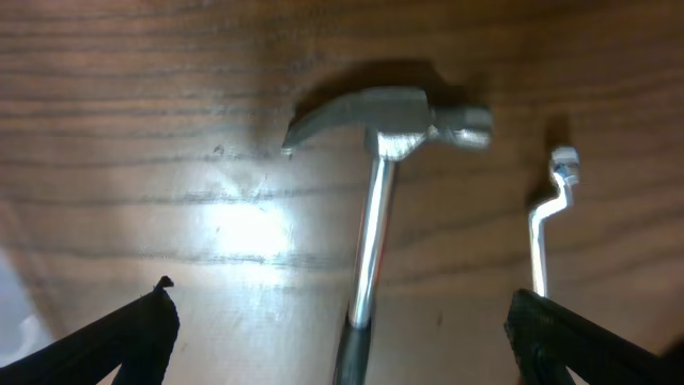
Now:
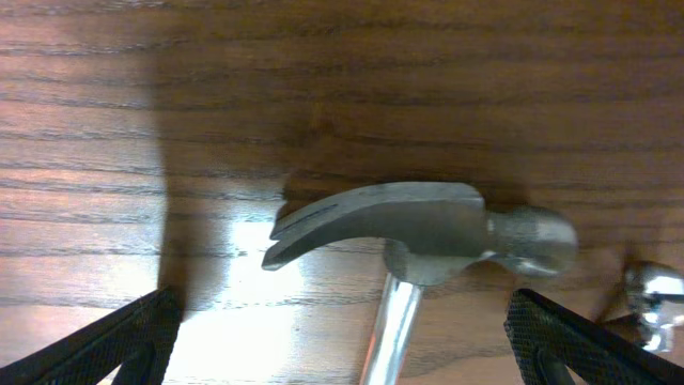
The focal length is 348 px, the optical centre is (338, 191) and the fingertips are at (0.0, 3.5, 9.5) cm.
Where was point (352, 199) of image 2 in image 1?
[338, 101]
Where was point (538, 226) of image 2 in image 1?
[466, 112]
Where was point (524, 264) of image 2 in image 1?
[459, 136]
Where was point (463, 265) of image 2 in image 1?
[416, 139]
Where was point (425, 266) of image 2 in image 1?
[391, 143]
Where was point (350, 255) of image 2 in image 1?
[347, 154]
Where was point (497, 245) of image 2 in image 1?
[438, 123]
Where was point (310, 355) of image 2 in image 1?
[321, 234]
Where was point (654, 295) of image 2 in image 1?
[558, 162]
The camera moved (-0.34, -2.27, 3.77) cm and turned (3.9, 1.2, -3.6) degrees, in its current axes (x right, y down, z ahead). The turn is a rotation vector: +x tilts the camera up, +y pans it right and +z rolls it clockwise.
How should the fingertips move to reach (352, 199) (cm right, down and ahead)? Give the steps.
Match in image 1: (338, 101)
Lens distortion: small
Corrected for the turn = (338, 101) rotated by (-3.9, -1.2, 3.6) degrees = (336, 126)
Disparity in y = 126 - 199 = -73 px
Pixels from centre = 126 - 191 = -65 px
Depth = (focal length · move down - pixels from centre · move ahead) / disparity = (348 · (-2.27) - (-65) · 3.77) / (-73) = (-789.96 - (-245.05)) / (-73) = -544.91 / (-73) = 7.5 cm
Right of the camera = (x - centre x) · depth / focal length = (352 - 338) · 7.5 / 348 = 0.3 cm
Down from the camera = (y - centre y) · depth / focal length = (199 - 191) · 7.5 / 348 = 0.2 cm
Offset = (right, down, depth) - fingertips = (0.3, 0.2, 7.5) - (0.0, 3.5, 9.5) = (0.3, -3.3, -2.0) cm
Is that point where the fingertips would close? no
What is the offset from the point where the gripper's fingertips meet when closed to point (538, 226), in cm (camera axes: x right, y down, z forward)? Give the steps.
Match in image 1: (466, 112)
Lens distortion: small
Corrected for the turn = (466, 112) rotated by (-3.9, -1.2, 3.6) degrees = (460, 145)
Disparity in y = 145 - 226 = -81 px
Pixels from centre = 145 - 191 = -46 px
Depth = (focal length · move down - pixels from centre · move ahead) / disparity = (348 · (-2.27) - (-46) · 3.77) / (-81) = (-789.96 - (-173.42)) / (-81) = -616.54 / (-81) = 7.6 cm
Right of the camera = (x - centre x) · depth / focal length = (538 - 338) · 7.6 / 348 = 4.4 cm
Down from the camera = (y - centre y) · depth / focal length = (226 - 191) · 7.6 / 348 = 0.8 cm
Offset = (right, down, depth) - fingertips = (4.4, 0.8, 7.6) - (0.0, 3.5, 9.5) = (4.4, -2.7, -1.9) cm
Is that point where the fingertips would close? no
